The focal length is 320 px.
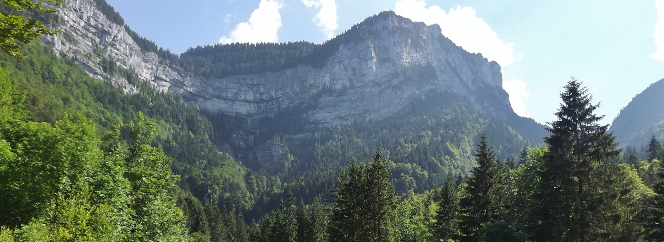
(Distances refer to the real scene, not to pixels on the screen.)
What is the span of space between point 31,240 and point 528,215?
24.5 m

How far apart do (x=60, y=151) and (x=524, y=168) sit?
34788 millimetres

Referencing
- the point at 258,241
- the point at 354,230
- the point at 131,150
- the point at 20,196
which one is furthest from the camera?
the point at 258,241

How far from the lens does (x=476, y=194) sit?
24.1m

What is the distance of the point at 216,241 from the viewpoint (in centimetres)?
6712

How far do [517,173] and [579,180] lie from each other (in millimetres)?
16401

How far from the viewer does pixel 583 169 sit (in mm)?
18641

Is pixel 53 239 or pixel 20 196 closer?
pixel 53 239

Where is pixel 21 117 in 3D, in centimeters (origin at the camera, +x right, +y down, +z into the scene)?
(-2080, -24, 2119)

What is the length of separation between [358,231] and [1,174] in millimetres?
21763

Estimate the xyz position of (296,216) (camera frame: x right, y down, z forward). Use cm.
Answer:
(-626, 1706, 5647)

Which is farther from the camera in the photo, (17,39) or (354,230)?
(354,230)

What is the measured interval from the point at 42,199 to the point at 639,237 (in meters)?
36.7

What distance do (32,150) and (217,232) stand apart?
62972 millimetres

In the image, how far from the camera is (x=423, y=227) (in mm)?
40688

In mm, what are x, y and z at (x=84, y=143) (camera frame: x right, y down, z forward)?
(-11158, 1036, 14250)

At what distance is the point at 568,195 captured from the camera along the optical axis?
18500mm

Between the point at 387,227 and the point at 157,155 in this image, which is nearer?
the point at 157,155

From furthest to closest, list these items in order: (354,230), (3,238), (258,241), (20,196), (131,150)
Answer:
(258,241), (354,230), (131,150), (20,196), (3,238)

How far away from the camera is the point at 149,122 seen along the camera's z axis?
18.5 meters

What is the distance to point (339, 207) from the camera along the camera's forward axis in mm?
30938

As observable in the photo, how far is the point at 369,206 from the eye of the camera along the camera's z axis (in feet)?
84.8

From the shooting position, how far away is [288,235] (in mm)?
47156
